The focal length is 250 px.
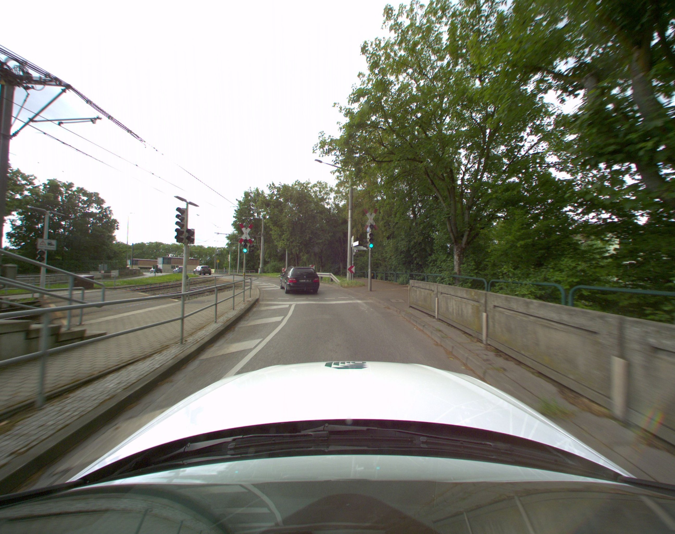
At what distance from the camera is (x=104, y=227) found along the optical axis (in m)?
29.7

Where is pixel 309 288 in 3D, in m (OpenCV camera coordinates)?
(-1.65, 1.15, 12.85)

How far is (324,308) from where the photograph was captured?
9.04 meters

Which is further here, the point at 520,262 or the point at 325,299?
the point at 325,299

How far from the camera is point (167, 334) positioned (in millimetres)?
5265

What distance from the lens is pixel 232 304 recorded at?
9268 mm

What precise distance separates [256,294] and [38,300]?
9.32 m

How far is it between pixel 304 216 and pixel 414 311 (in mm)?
23093

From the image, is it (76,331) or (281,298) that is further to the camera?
(281,298)

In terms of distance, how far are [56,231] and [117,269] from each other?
1357 cm

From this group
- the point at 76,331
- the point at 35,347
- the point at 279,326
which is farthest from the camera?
the point at 279,326

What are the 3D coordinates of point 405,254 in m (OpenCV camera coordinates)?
(4.43, -0.77, 17.73)

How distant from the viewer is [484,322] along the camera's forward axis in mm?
4311

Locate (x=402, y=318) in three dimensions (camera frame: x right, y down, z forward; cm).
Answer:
(172, 149, 718)

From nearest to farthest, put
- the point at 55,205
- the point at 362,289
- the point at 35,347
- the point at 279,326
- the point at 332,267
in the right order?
the point at 35,347, the point at 279,326, the point at 362,289, the point at 55,205, the point at 332,267

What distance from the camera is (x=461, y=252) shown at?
13.2 metres

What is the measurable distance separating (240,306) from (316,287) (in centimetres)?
483

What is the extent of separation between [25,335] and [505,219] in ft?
38.1

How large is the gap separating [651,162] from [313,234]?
29169 mm

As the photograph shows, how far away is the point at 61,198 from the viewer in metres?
26.6

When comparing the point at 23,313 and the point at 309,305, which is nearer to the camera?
the point at 23,313

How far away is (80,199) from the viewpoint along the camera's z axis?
2752 cm

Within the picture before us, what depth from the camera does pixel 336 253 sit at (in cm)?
4362
